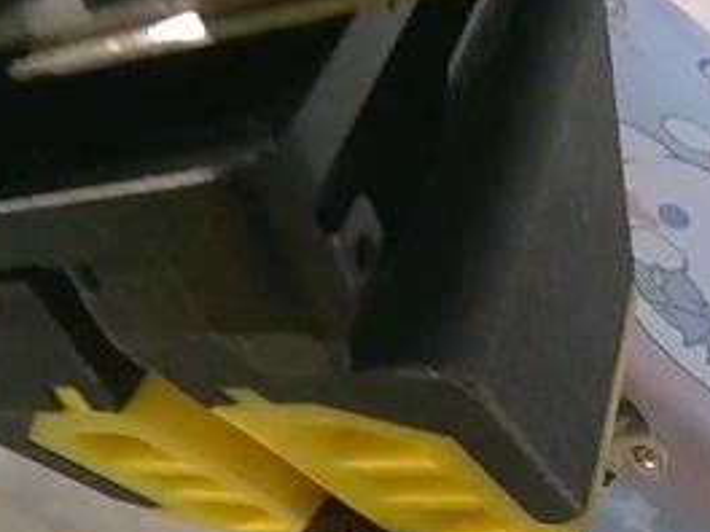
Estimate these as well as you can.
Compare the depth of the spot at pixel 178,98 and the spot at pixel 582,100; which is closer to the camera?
the spot at pixel 178,98
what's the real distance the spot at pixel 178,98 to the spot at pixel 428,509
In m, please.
0.049 m
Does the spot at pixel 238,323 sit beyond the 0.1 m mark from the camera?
no
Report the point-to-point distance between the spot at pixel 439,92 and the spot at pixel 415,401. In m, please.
0.027 m
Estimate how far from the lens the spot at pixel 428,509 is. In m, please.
0.100 m
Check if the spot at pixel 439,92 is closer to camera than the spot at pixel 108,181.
no
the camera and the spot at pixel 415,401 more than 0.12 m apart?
no
